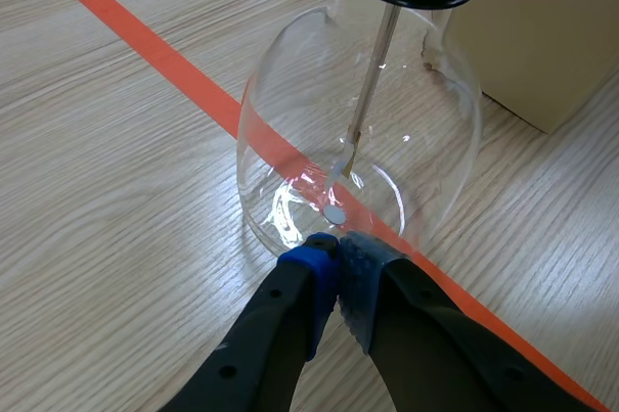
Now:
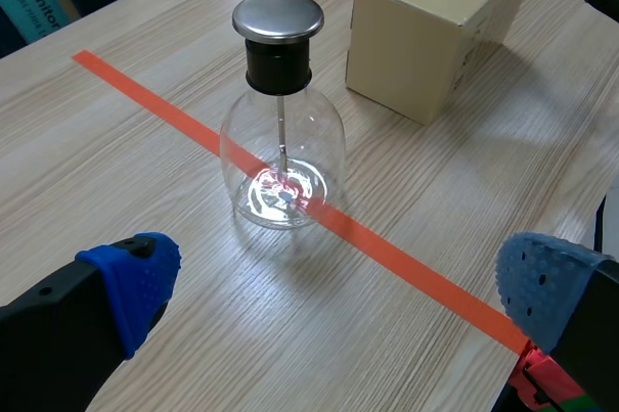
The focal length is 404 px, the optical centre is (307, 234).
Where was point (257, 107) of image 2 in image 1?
[339, 36]
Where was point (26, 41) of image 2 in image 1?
out of view
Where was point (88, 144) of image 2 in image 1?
[18, 80]
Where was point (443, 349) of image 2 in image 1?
out of view
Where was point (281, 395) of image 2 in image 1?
out of view
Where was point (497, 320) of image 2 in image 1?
out of view
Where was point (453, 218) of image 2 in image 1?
[604, 291]
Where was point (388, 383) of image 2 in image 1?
out of view
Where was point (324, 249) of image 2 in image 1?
hidden
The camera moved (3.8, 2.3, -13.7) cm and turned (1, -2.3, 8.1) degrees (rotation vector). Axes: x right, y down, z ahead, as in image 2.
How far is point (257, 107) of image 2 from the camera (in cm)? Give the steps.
In image 1: (339, 36)
Lens distortion: small
With the camera's turn undone = (339, 36) rotated by (-1, 2.3, -8.1) degrees = (327, 41)
Shift in x = 327 - 257 = 70 px
Pixels from centre = 327 - 307 = 20 px
Depth = (focal length × move right - pixels from centre × move ahead) / shift = (404 × 3.8 - 20 × (-13.7)) / 70 = (1535.2 - (-274)) / 70 = 1809.2 / 70 = 25.8 cm
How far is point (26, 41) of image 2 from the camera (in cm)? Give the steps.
In image 1: out of view, so can't triangulate
Estimated depth ≈ 51.2 cm
